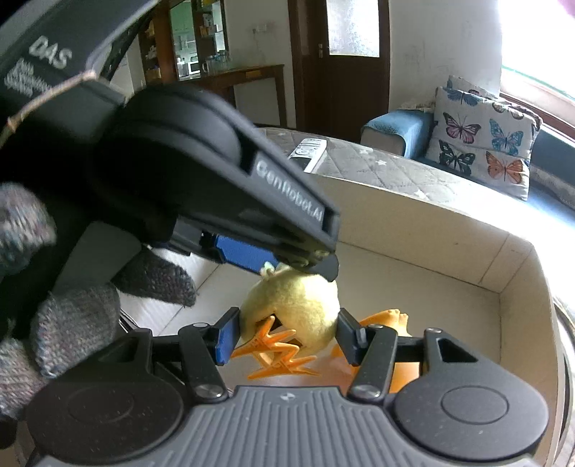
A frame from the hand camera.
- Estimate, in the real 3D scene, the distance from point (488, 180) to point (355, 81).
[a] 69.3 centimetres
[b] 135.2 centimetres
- [b]
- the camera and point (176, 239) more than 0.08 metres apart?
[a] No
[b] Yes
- [b]
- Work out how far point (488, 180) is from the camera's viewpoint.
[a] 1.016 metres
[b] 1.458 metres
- [a]
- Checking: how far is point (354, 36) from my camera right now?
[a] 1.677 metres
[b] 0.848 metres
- [a]
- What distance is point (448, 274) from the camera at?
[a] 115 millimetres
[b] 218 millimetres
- [b]
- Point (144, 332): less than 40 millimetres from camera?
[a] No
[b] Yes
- [a]
